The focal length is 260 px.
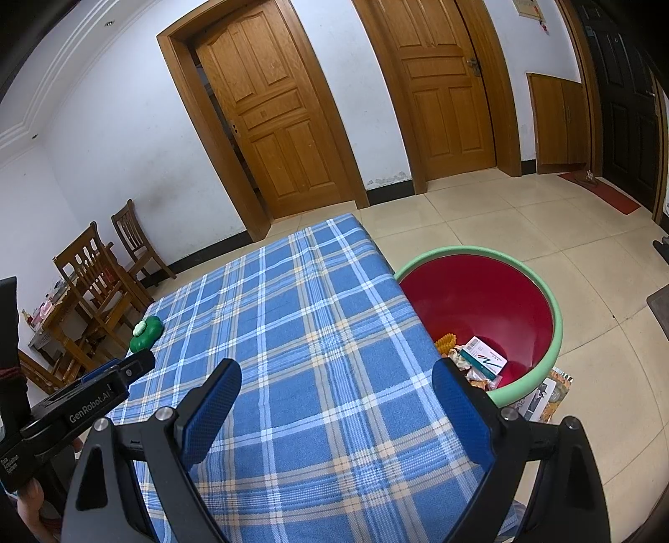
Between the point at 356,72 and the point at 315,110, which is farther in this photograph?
the point at 315,110

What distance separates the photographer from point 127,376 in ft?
0.428

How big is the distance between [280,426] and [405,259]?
1140mm

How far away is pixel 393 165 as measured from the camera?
161.8 centimetres

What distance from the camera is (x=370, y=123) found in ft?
4.652

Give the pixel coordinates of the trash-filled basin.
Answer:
(556,317)

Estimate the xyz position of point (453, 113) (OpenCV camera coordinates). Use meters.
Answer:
(0.916, -1.381, 1.494)

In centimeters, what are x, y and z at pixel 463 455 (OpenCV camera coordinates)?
(9.5, 12.3, 14.4)

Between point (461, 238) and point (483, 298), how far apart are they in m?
0.987

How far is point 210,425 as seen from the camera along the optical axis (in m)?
0.078

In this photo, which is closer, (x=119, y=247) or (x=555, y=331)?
(x=555, y=331)

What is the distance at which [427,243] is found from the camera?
4.207ft

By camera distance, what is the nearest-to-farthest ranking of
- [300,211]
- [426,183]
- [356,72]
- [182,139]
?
[356,72] → [182,139] → [426,183] → [300,211]

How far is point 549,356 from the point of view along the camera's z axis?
181mm

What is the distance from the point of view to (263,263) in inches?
18.75

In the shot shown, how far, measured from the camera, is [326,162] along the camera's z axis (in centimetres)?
182.0

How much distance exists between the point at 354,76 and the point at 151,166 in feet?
5.571

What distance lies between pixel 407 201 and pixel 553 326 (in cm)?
167.0
